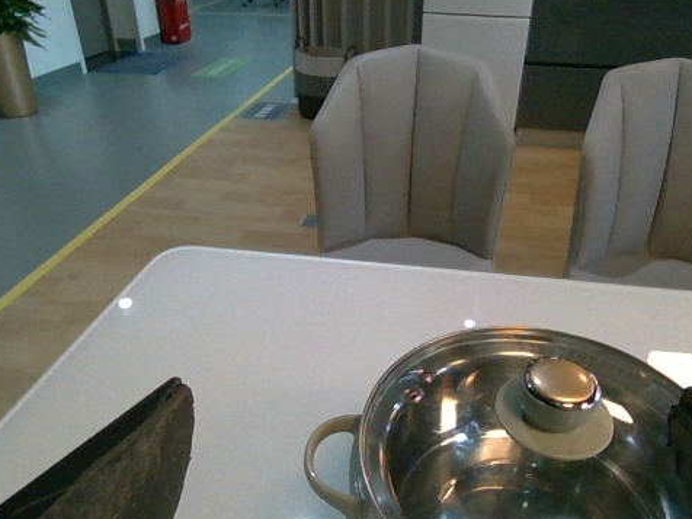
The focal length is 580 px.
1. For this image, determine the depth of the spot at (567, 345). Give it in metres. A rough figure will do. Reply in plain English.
In this image, the depth of the spot at (567, 345) is roughly 0.4 meters.
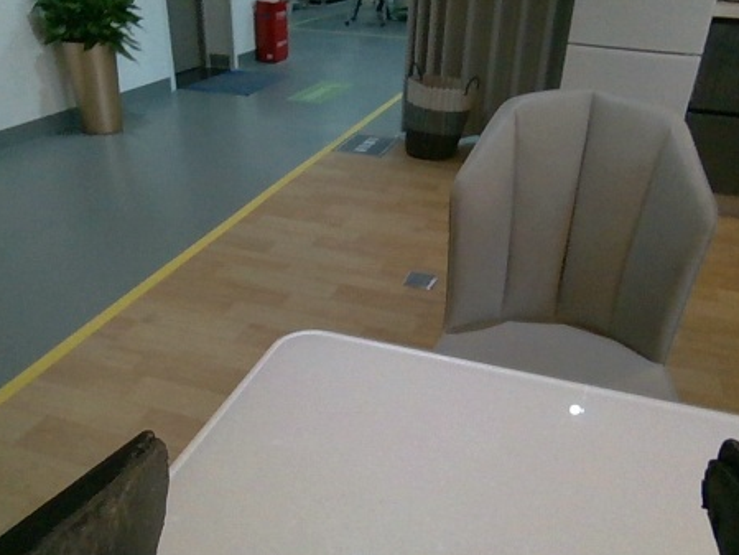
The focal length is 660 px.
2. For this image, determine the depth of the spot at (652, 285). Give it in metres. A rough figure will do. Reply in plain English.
In this image, the depth of the spot at (652, 285) is roughly 1.2 meters.
